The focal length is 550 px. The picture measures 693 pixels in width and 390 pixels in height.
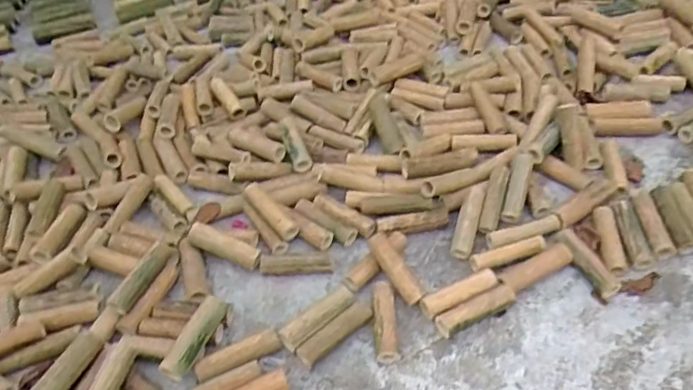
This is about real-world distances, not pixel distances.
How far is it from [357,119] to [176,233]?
2.089 ft

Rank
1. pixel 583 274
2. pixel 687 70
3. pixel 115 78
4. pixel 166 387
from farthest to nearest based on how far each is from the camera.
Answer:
pixel 115 78 > pixel 687 70 > pixel 583 274 > pixel 166 387

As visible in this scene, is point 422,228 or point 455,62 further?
point 455,62

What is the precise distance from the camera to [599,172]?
148.2 centimetres

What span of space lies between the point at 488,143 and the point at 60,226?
116.9 centimetres

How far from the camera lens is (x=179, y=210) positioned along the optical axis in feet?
4.742

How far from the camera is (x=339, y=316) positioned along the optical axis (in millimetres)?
1223

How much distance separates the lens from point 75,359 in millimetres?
1153

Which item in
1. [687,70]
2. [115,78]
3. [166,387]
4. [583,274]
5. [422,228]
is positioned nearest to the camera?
[166,387]

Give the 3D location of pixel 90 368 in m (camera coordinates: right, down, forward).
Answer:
(-0.551, 0.373, 1.175)

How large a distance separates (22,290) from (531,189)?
1.273m

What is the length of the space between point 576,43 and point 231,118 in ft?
3.887

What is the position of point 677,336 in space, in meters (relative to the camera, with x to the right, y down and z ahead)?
(0.698, 0.298, 1.154)

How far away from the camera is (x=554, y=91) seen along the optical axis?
1.581 metres

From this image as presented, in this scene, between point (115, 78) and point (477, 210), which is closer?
point (477, 210)

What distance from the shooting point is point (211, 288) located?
1328 millimetres

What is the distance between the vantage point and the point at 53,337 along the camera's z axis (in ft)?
4.113

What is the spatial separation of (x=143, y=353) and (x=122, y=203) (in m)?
0.475

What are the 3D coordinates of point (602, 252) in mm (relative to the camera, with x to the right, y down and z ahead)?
(605, 135, 1291)

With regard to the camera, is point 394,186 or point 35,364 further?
point 394,186

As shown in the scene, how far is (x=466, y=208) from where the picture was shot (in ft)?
4.507

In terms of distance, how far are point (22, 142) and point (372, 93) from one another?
1.092 m

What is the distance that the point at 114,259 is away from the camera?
141.4 cm
